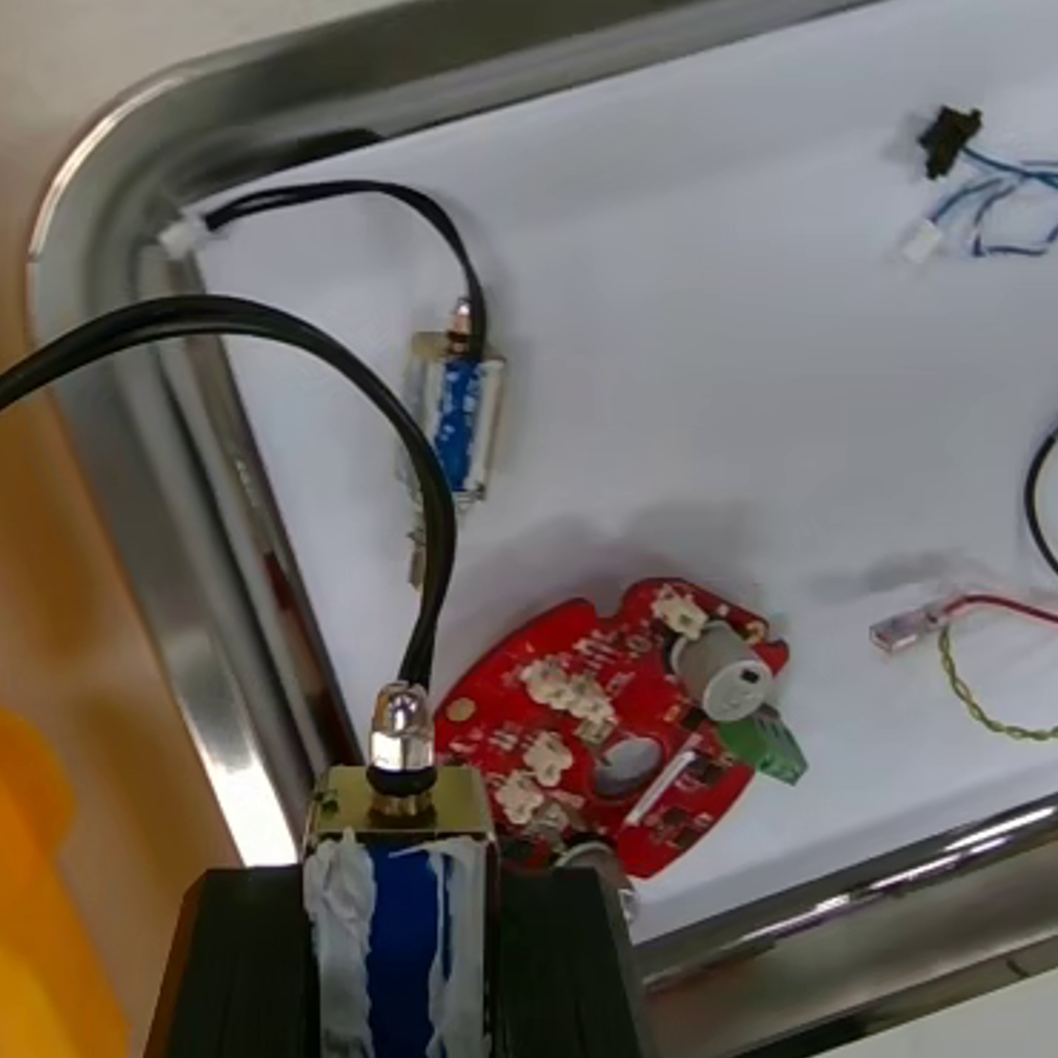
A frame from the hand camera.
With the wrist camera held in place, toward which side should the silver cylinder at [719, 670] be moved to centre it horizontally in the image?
left

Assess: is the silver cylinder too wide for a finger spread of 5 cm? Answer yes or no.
no

